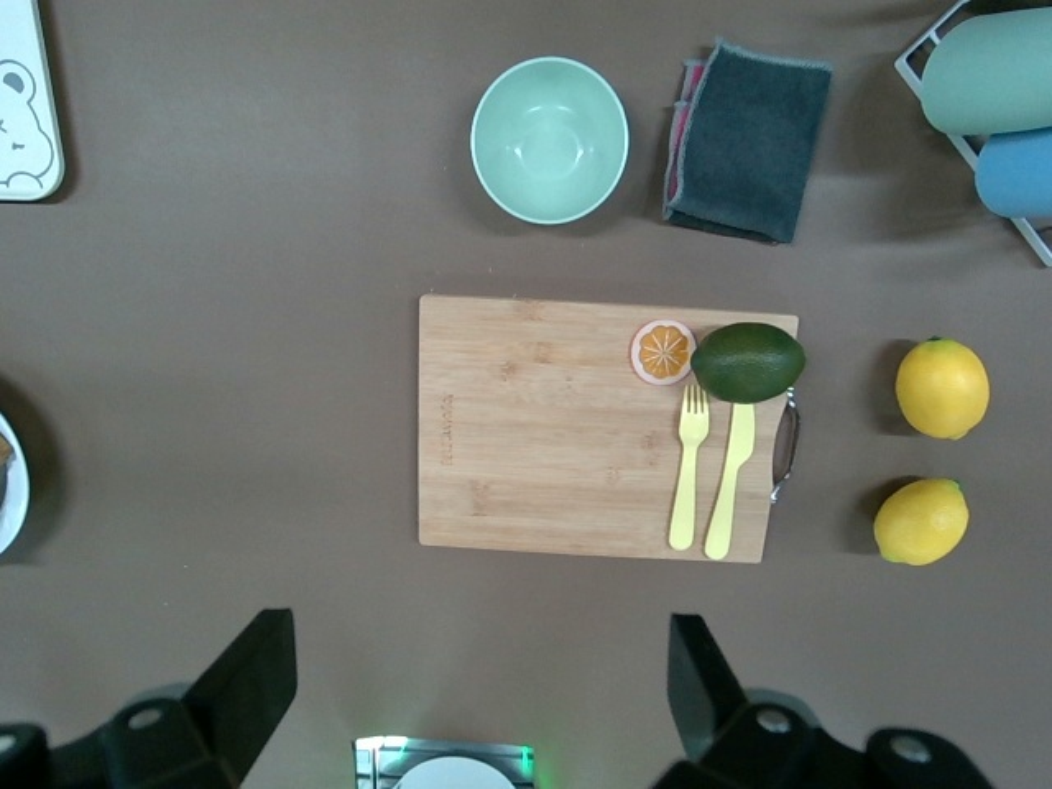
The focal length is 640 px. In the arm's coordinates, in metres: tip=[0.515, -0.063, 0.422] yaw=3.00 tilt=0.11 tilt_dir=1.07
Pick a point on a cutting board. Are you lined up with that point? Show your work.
Cutting board: at (577, 426)
Spot straight below the gripper: (531, 362)
Gap right in the image ≈ 0.041 m
Gap up in the image ≈ -0.059 m
Image right, in the arm's axes = (cos(yaw), sin(yaw)) = (cos(3.00), sin(3.00)) = (-0.990, 0.141)
Image up, in the arm's axes = (-sin(yaw), cos(yaw)) = (-0.141, -0.990)
Move = gap right * image right + gap up * image up = 0.041 * (-0.990, 0.141) + (-0.059) * (-0.141, -0.990) = (-0.032, 0.064) m
Goal = tip + move = (0.515, -0.063) + (-0.032, 0.064) = (0.483, 0.001) m
Length of the move = sqrt((-0.032)^2 + 0.064^2) = 0.072 m
Lined up (within 0.02 m)? 0.072 >= 0.02, so no
